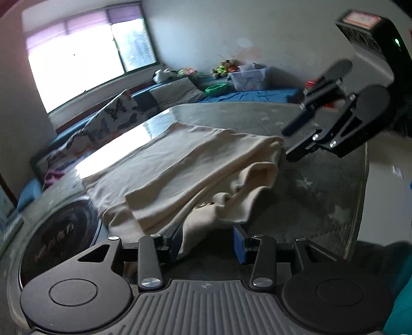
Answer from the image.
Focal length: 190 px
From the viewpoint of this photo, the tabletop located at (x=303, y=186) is 21 centimetres away.
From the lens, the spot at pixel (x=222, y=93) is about 210 centimetres away.
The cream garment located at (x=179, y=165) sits 27 centimetres from the camera.
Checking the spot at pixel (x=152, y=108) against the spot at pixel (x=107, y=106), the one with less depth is the spot at pixel (x=107, y=106).
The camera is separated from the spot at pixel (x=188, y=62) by 250 centimetres.
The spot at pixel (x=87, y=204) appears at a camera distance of 31 centimetres.
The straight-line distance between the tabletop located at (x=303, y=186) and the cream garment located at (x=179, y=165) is 17 centimetres.
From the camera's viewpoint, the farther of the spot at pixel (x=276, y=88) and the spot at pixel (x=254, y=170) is the spot at pixel (x=276, y=88).
